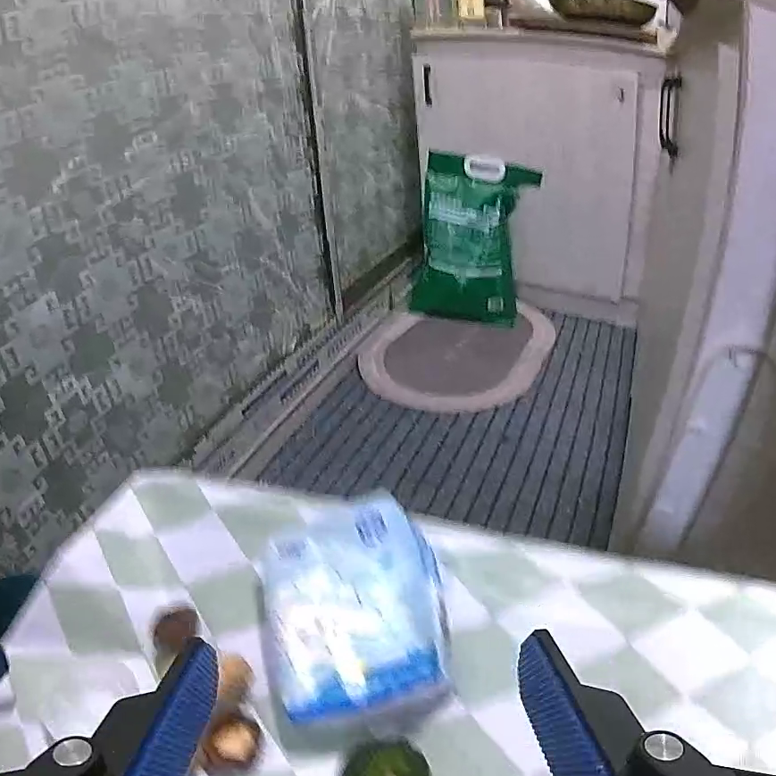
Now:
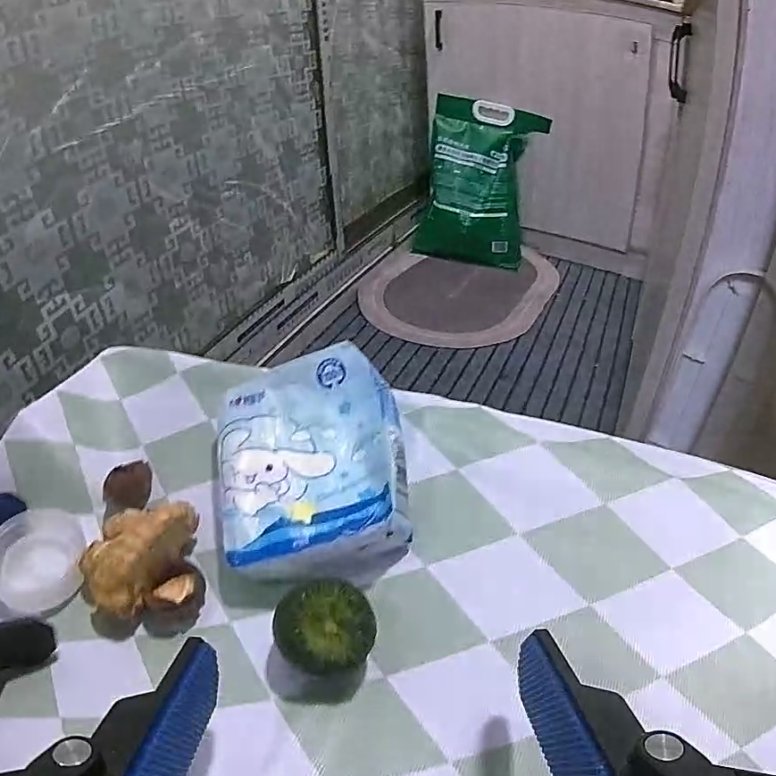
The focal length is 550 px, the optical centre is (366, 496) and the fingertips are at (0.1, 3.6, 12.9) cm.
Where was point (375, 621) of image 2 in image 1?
[429, 771]
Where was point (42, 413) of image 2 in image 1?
[81, 555]
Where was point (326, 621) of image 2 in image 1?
out of view
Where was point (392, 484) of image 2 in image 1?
[437, 643]
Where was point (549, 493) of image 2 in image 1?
[577, 633]
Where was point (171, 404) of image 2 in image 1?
[209, 543]
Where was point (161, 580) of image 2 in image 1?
[218, 729]
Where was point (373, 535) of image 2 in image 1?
[425, 697]
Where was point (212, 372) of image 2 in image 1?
[248, 512]
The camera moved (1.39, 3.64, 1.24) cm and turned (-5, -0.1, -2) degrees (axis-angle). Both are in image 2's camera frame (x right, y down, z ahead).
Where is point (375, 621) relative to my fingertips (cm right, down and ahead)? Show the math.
Same point in image 1: (429, 771)
Lens distortion: too large to triangulate
Estimated depth: about 14.0 cm
Right of the camera = (x - centre x) * depth / focal length = (375 - 366) * 14.0 / 550 = 0.2 cm
Down from the camera = (y - centre y) * depth / focal length = (621 - 496) * 14.0 / 550 = 3.2 cm
From the fingertips = (right, down, depth) - fingertips = (0.2, 3.2, 14.0) - (0.1, 3.6, 12.9) = (0.1, -0.4, 1.1) cm
Is that point where the fingertips would close? maybe
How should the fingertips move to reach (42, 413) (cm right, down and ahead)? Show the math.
Same point in image 1: (81, 555)
Lens distortion: too large to triangulate
Estimated depth: about 19.5 cm
Right of the camera: about -13.3 cm
Down from the camera: about -3.4 cm
From the fingertips = (right, down, depth) - fingertips = (-13.3, -3.4, 19.5) - (0.1, 3.6, 12.9) = (-13.4, -7.0, 6.6) cm
Is that point where the fingertips would close? no
